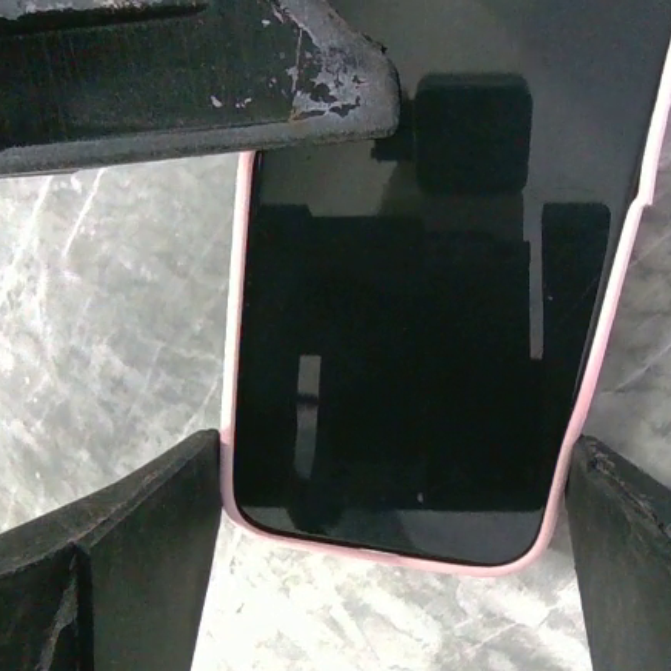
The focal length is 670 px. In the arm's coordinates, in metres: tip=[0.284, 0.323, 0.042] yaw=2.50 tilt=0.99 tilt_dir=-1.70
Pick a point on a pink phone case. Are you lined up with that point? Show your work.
Pink phone case: at (368, 554)
Going straight down, the gripper lands at: (401, 450)
Error right in the picture: about -0.003 m
Error up in the picture: about -0.022 m
Picture right, in the arm's axes = (cos(yaw), sin(yaw)) = (cos(2.50), sin(2.50)) = (-0.801, 0.598)
Picture up, in the arm's axes = (-sin(yaw), cos(yaw)) = (-0.598, -0.801)
Move = error right * picture right + error up * picture up = -0.003 * (-0.801, 0.598) + (-0.022) * (-0.598, -0.801) = (0.016, 0.016) m
New position = tip + move = (0.284, 0.323) + (0.016, 0.016) = (0.300, 0.339) m
Length of the move = sqrt(0.016^2 + 0.016^2) = 0.023 m
Lined up (within 0.02 m)? 0.023 >= 0.02, so no
